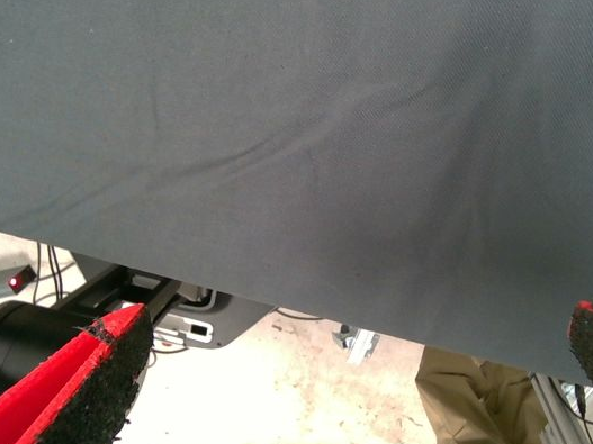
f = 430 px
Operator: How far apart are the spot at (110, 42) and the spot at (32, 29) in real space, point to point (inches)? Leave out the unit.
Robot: 1.4
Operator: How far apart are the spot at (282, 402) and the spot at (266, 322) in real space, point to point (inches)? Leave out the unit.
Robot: 14.0
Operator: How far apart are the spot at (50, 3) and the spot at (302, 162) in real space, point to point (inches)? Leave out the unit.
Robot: 5.3
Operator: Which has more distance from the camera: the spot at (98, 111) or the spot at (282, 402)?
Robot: spot at (282, 402)
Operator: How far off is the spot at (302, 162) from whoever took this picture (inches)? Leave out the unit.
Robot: 8.5
